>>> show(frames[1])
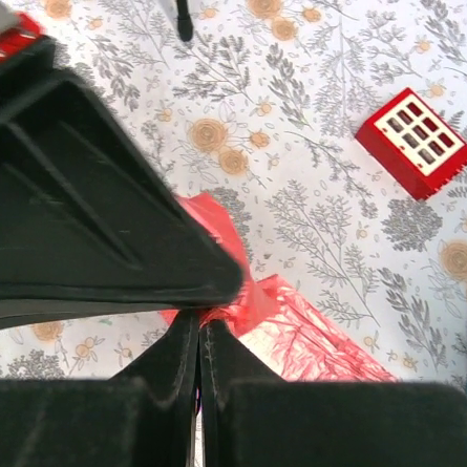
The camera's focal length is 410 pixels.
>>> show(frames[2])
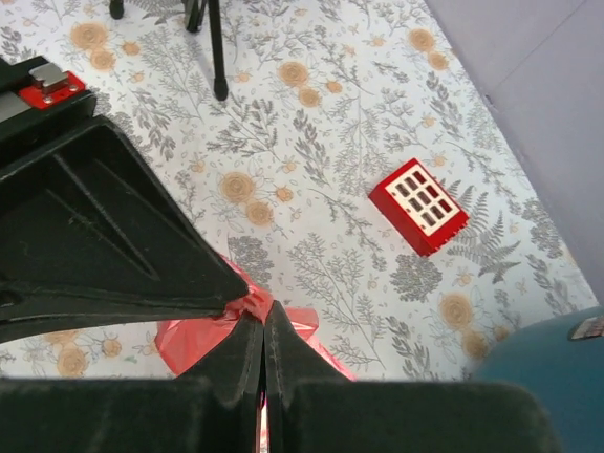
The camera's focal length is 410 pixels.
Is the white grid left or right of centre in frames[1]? right
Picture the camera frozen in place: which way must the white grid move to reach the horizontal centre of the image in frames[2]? left
